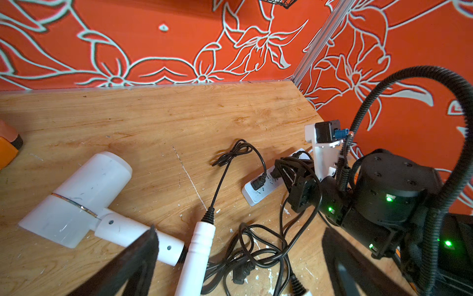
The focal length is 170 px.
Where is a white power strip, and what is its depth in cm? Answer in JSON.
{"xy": [253, 195], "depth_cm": 35.2}
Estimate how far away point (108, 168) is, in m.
0.252
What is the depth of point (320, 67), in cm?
70.4
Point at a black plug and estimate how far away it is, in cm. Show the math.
Location: (242, 271)
Opposite edges: (233, 282), (250, 261)
Apparent size = sqrt((250 - 233)^2 + (282 - 261)^2) = 27 px
Real size: about 4.6 cm
Depth = focal length * real size / apparent size = 170 * 4.6 / 27 = 29.0 cm
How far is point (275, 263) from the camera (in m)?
0.287
